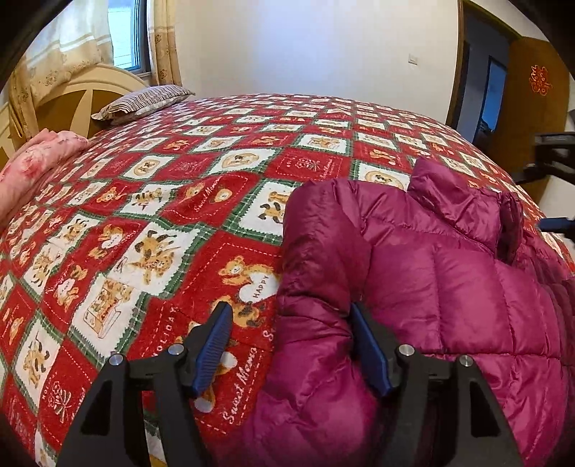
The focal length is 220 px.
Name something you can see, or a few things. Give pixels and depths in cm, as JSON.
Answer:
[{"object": "magenta puffer jacket", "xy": [431, 273], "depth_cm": 12.6}, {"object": "bed", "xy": [323, 119], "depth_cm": 49.7}, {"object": "striped pillow", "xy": [144, 99], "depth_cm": 81.0}]

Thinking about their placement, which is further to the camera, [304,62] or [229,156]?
[304,62]

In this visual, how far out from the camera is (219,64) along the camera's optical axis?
1.44 meters

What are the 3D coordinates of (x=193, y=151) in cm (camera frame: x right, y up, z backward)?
(-17.2, 17.3, -34.4)

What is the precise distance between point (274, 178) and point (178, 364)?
213mm

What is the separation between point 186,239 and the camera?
173mm

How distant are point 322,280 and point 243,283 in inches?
2.28

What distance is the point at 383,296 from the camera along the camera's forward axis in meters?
0.12

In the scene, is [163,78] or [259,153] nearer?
[259,153]

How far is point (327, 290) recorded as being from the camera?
10.9 cm

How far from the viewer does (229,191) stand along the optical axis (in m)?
0.23

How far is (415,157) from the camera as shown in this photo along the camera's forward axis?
33.1cm

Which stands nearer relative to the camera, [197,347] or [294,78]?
[197,347]

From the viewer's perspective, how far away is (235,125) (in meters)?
0.45

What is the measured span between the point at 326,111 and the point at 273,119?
209 millimetres

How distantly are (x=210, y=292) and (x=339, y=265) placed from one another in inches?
3.31

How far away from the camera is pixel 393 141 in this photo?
1.294 feet

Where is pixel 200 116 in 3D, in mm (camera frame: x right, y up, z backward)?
(-278, 410, -566)
